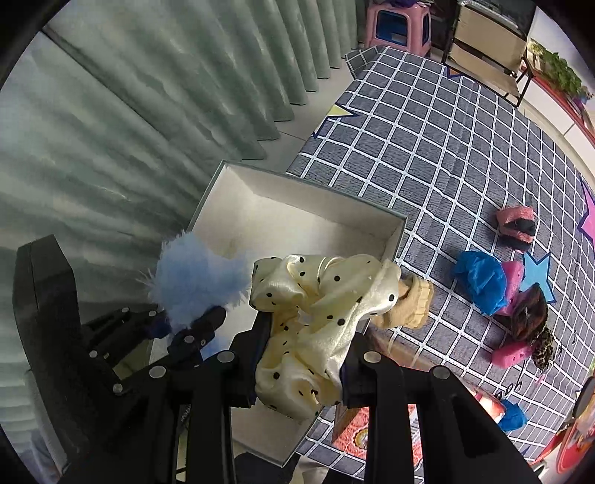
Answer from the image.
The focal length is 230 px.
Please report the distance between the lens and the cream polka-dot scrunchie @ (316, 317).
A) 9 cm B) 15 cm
A
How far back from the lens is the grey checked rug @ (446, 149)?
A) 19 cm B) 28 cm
B
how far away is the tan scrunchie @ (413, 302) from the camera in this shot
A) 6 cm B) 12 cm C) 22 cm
C
